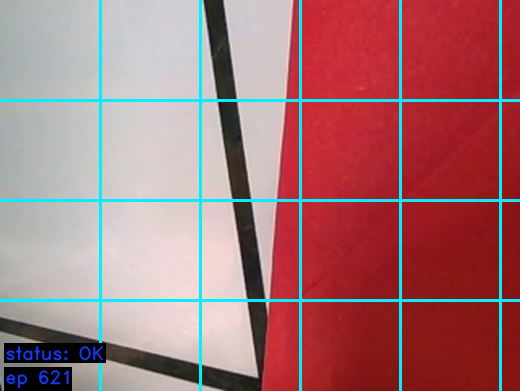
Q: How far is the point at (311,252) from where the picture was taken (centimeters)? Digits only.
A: 8.7
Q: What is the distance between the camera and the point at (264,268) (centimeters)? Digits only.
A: 9.7
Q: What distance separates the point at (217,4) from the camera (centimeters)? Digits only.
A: 9.3
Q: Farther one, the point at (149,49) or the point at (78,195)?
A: point at (78,195)
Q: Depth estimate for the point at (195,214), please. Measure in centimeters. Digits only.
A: 10.5
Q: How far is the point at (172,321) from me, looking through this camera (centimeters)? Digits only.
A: 11.5
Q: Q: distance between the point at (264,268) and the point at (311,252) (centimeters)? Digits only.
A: 1.2
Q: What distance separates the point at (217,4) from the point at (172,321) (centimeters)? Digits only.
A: 5.5
